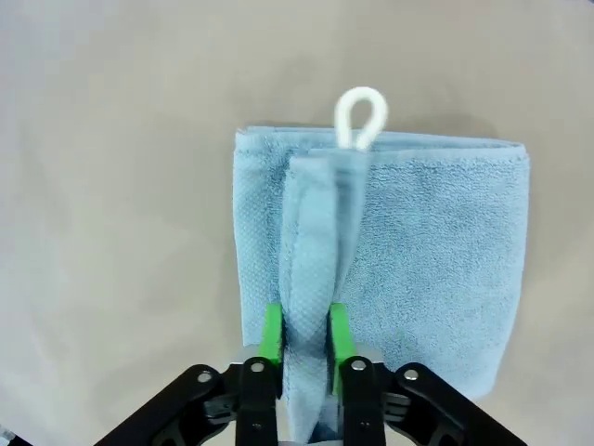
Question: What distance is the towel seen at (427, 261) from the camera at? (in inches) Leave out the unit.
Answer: 6.6

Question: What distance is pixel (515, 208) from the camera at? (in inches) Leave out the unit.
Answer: 6.2

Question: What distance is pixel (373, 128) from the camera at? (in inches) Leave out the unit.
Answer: 6.2

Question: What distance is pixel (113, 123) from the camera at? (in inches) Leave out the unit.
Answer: 7.3

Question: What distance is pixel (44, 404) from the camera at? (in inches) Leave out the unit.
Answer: 11.4

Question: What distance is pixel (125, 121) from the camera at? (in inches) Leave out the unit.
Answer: 7.3

